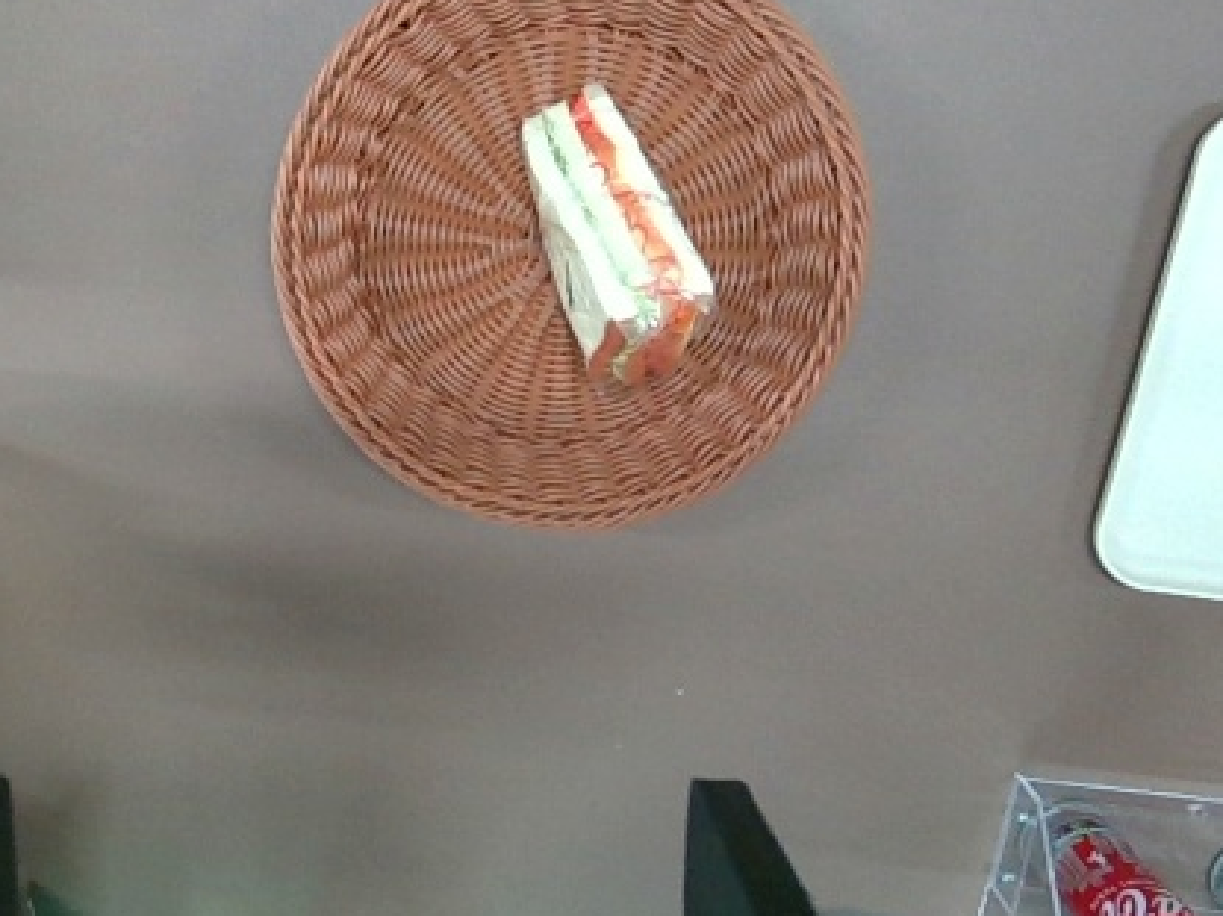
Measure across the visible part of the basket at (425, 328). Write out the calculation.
True size ~ 28.7 cm
Edge pixels: (275, 226), (864, 226)
Size in the image = 864 - 275 = 589 px
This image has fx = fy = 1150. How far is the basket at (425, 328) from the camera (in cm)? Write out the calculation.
Distance = focal length * true size / size in the image = 1150 * 28.7 / 589 = 56.0 cm
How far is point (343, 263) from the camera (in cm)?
60.5
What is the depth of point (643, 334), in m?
0.49
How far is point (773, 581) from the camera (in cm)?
65.0
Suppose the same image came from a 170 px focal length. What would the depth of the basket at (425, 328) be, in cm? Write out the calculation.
Distance = focal length * true size / size in the image = 170 * 28.7 / 589 = 8.3 cm
